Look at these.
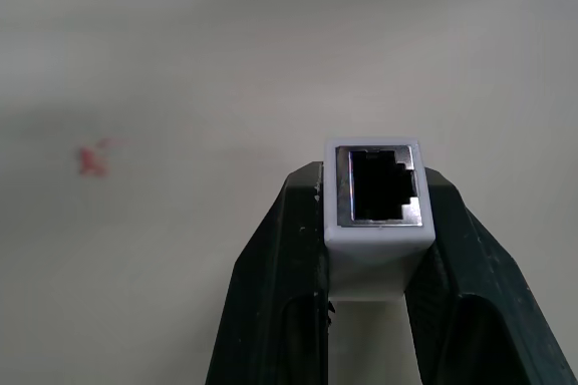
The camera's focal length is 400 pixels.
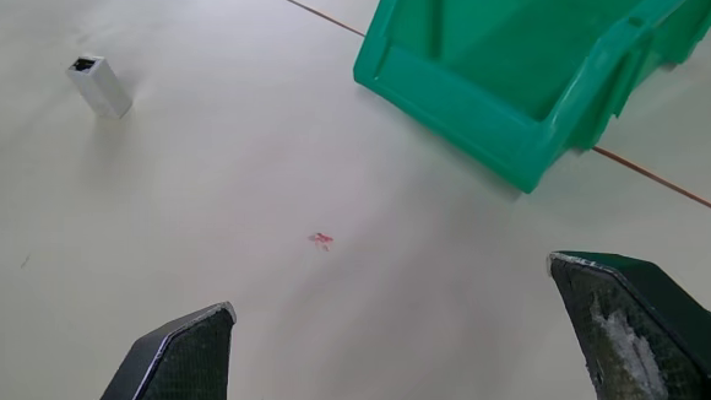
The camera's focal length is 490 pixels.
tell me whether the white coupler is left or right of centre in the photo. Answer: left
